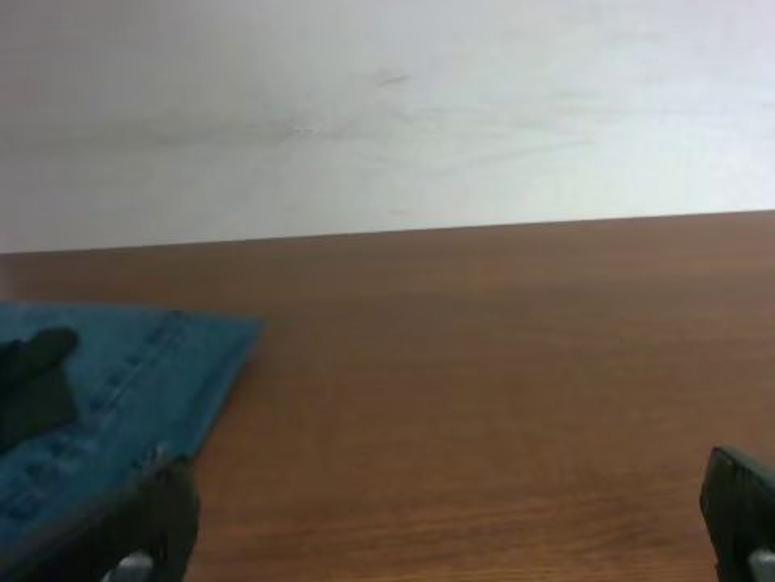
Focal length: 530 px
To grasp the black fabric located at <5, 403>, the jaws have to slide left.
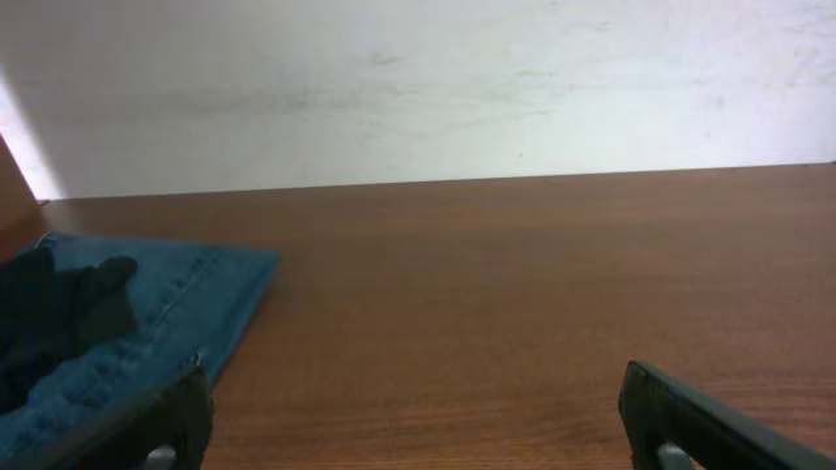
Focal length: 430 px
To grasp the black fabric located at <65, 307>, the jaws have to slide left.
